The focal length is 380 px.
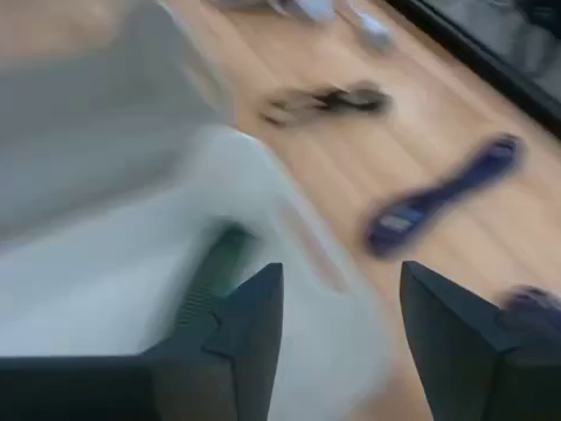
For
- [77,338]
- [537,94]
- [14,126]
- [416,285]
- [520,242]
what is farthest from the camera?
[537,94]

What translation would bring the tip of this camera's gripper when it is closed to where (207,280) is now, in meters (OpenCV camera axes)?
(-0.060, 0.020, 0.109)

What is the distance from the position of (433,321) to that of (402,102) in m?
0.289

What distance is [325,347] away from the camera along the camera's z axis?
0.672 ft

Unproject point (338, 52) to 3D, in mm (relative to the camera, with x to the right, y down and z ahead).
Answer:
(58, -157, 372)

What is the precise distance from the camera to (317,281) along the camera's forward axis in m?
0.185

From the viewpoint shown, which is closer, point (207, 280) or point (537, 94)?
point (207, 280)

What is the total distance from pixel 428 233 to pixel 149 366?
250 millimetres

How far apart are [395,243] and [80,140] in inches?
9.40

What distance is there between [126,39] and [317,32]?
19.7cm

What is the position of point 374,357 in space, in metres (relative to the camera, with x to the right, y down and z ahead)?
(0.034, 0.053, 0.134)

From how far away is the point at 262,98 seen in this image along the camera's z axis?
0.330 metres

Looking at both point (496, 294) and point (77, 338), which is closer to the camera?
point (77, 338)

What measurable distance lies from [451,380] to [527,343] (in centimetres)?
2.0

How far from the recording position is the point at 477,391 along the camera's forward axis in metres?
0.065

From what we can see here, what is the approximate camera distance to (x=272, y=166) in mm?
183

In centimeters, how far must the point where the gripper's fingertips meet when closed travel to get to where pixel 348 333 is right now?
7.0

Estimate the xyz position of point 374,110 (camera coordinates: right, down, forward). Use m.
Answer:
(0.082, -0.086, 0.323)

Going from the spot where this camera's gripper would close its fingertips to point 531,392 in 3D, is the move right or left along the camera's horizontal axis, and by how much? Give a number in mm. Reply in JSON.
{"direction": "right", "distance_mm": 17}

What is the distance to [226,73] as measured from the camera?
347 millimetres

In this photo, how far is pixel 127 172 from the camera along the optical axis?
27.6 centimetres

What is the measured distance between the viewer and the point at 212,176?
0.679ft

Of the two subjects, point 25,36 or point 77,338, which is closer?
point 77,338

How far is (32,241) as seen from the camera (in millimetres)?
197

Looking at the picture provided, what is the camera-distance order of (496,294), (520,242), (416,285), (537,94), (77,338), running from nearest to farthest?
(416,285)
(77,338)
(496,294)
(520,242)
(537,94)

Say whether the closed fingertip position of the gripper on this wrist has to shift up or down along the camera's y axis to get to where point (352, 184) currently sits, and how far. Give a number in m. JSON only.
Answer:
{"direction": "up", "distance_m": 0.039}

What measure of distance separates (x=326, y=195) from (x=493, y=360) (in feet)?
0.708
